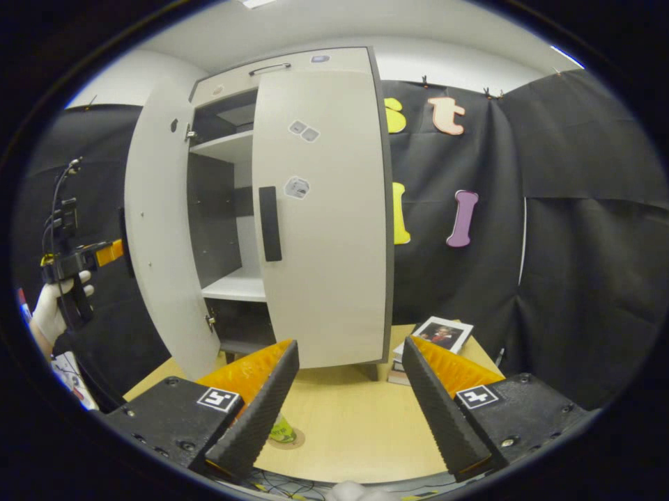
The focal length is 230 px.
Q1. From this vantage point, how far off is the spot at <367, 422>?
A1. About 391 millimeters.

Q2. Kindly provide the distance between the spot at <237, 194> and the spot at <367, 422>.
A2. About 873 millimeters.

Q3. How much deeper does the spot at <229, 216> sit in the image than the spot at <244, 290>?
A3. About 138 millimeters.

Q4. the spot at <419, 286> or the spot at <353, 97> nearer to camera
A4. The spot at <353, 97>.

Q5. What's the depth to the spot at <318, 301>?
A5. About 439 millimeters.

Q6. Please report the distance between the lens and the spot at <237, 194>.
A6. About 701 millimeters.

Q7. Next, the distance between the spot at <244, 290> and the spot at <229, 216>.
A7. About 305 millimeters.

